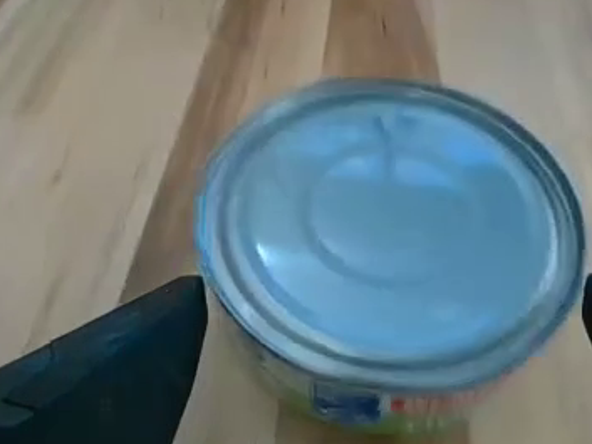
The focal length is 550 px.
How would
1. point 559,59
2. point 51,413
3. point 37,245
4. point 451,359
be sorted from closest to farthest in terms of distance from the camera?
point 51,413, point 451,359, point 37,245, point 559,59

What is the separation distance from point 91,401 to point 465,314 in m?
0.061

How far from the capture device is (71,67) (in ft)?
0.664

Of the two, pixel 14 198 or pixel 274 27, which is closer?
pixel 14 198

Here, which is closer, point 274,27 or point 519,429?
point 519,429

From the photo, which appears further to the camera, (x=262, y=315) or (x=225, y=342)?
(x=225, y=342)

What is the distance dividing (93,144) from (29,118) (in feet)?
0.088

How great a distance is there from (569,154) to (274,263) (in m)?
0.119

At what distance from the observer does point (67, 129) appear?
18.3 centimetres

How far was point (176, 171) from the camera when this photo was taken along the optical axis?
0.171 meters

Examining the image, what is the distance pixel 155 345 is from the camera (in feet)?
0.289

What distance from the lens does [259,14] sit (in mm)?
223

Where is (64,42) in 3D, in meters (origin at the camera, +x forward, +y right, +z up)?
(0.213, -0.087, 0.068)

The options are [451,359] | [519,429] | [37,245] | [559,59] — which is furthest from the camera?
[559,59]

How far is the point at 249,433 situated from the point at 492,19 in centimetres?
18.7

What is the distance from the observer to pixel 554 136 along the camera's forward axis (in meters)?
0.176

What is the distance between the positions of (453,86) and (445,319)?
12.3 centimetres

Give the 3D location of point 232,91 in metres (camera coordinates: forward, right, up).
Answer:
(0.193, -0.022, 0.046)

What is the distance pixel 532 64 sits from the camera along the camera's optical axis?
0.200 metres

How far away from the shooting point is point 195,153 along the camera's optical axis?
0.576 feet

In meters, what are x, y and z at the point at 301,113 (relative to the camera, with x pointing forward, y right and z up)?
(0.114, 0.001, 0.023)

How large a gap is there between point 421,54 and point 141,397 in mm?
166

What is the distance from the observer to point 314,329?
0.315 ft
